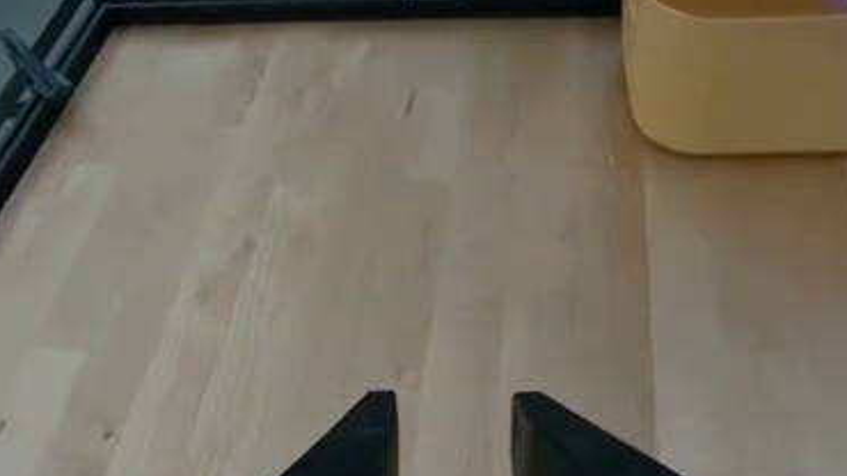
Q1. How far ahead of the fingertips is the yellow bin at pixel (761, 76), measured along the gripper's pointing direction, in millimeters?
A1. about 365 millimeters

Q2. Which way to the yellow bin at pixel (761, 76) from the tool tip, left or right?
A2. right

